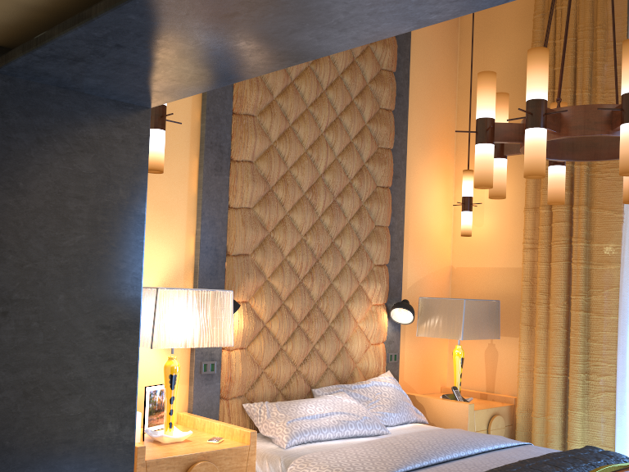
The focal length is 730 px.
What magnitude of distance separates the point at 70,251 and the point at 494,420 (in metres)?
3.72

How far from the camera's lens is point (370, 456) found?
379 centimetres

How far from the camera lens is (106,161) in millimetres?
2632

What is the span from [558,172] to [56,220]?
253 centimetres

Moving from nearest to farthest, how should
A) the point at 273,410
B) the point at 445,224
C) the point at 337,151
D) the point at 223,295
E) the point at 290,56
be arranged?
1. the point at 290,56
2. the point at 223,295
3. the point at 273,410
4. the point at 337,151
5. the point at 445,224

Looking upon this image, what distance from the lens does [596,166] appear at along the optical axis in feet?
16.8

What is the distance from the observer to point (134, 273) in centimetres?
270

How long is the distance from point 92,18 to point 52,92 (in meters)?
0.72

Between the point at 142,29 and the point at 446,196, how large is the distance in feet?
14.7

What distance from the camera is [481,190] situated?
600 cm

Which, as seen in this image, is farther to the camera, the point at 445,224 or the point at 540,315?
the point at 445,224

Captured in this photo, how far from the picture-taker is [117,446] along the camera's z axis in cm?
262

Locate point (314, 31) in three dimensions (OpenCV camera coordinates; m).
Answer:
(0.00, -0.52, 1.89)

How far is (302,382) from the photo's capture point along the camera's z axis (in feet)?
15.8

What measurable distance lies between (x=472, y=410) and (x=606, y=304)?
1.18 metres

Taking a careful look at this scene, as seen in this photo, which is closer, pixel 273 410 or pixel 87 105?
pixel 87 105

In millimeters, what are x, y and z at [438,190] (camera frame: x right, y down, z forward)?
(1031, -376, 6057)

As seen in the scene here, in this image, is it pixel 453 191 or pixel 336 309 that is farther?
pixel 453 191

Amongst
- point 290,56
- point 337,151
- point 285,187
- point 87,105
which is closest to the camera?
point 290,56

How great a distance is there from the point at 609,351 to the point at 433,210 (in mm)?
1787

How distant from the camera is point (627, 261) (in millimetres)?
4914

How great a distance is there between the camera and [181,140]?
4331 mm

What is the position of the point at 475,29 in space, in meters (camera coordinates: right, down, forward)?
(1.35, -1.73, 6.18)
